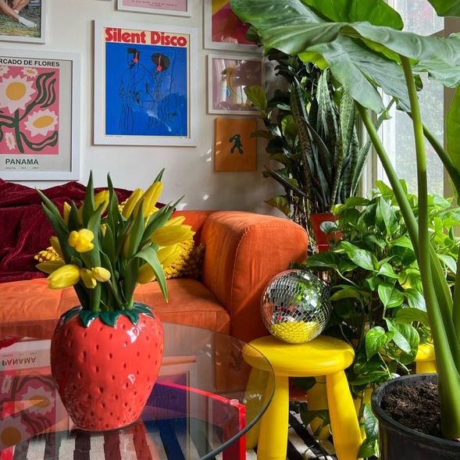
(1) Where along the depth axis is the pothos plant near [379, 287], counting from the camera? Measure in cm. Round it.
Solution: The pothos plant near [379, 287] sits about 205 cm away.
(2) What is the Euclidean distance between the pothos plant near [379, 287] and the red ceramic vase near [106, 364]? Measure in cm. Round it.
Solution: ~81 cm
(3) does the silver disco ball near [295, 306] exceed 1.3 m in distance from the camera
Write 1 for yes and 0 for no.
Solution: 1
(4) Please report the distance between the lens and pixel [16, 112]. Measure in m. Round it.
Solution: It's 3.17 m away.
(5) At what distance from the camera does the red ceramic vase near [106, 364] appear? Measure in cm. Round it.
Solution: Estimated at 145 cm.
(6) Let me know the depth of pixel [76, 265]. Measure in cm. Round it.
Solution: Pixel [76, 265] sits about 149 cm away.
